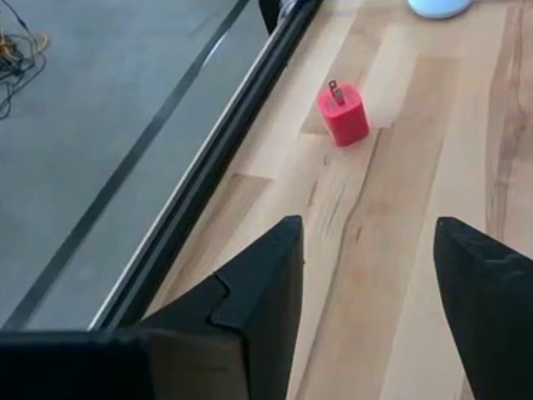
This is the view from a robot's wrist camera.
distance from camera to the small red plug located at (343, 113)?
The camera is 14.9 in from the small red plug located at (343, 113).
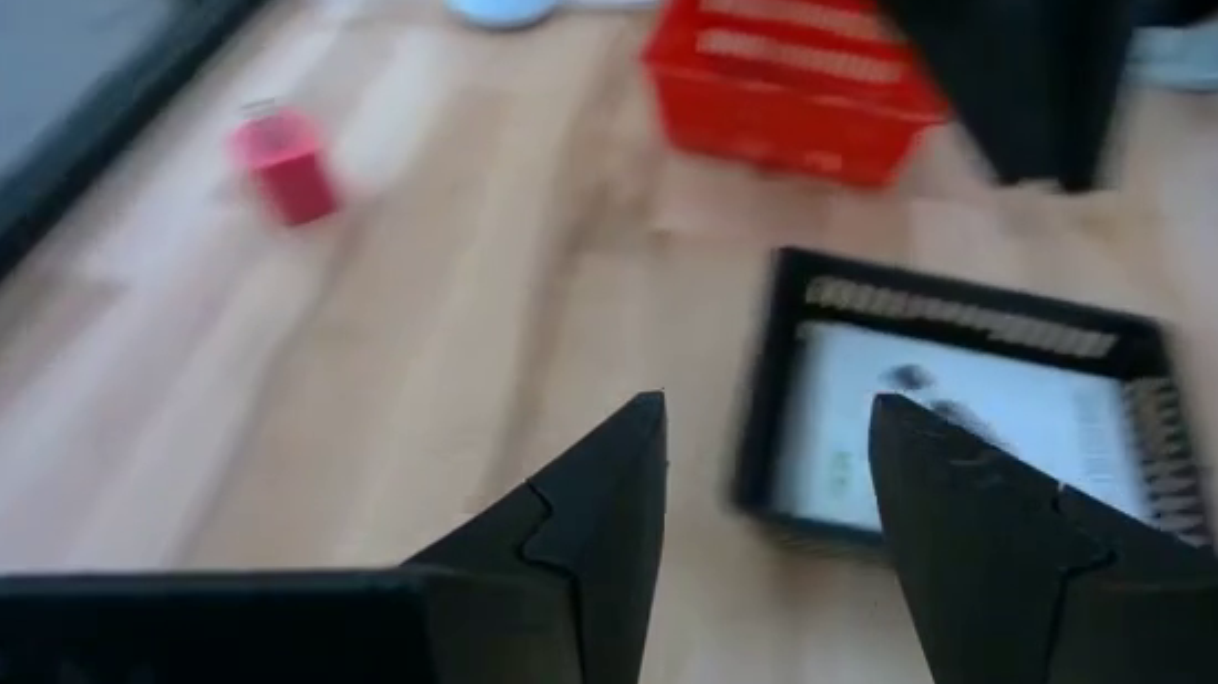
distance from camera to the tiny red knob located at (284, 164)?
The camera is 12.6 in from the tiny red knob located at (284, 164).
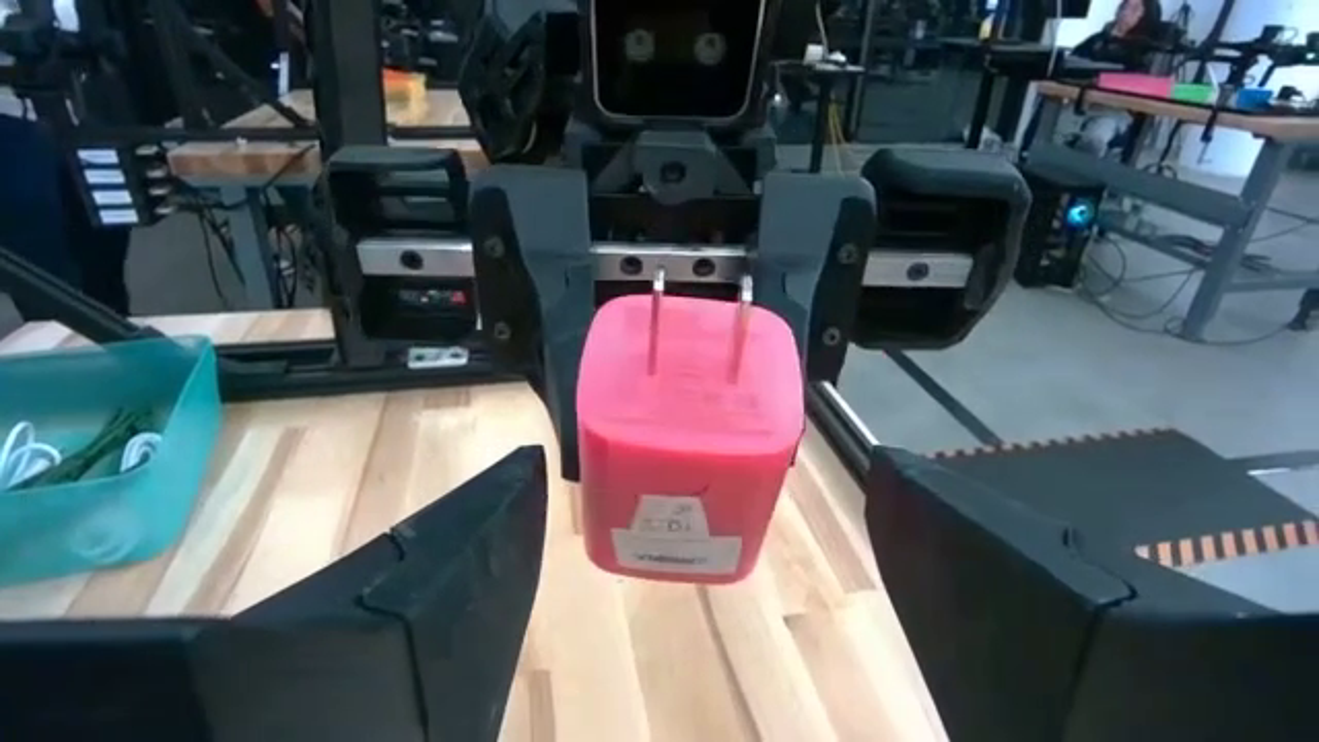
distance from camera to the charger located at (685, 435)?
The camera is 3.7 in from the charger located at (685, 435).
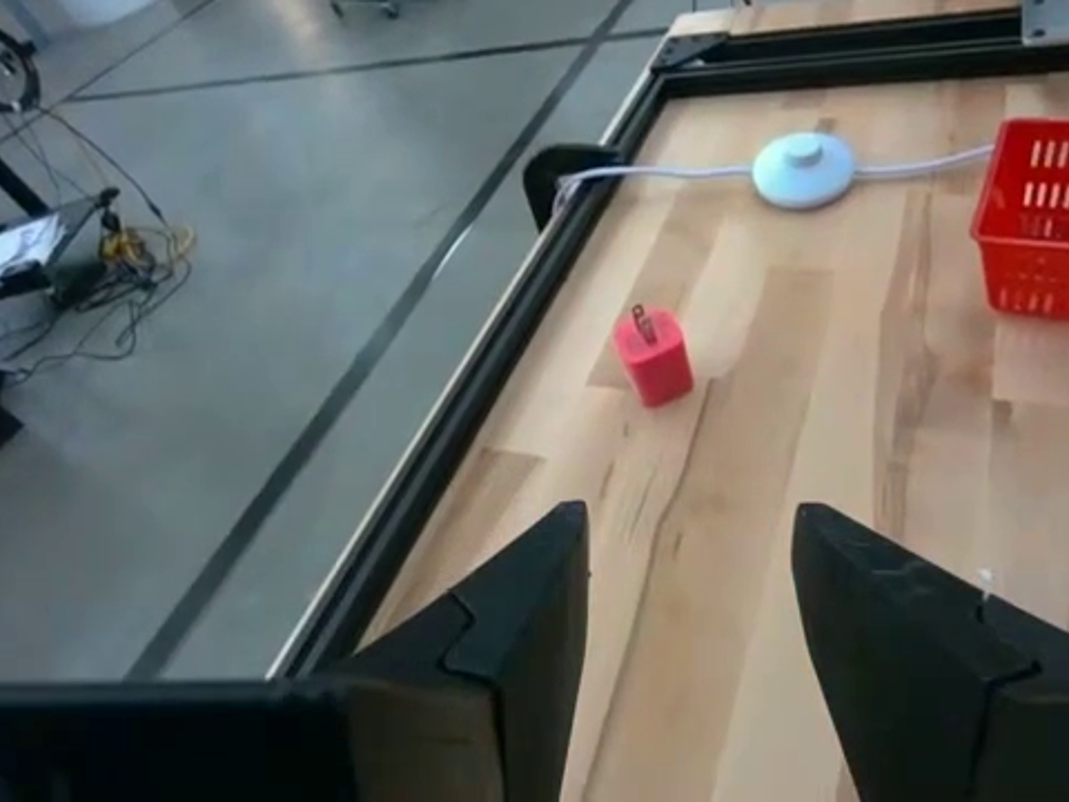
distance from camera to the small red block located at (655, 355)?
The camera is 15.0 in from the small red block located at (655, 355).
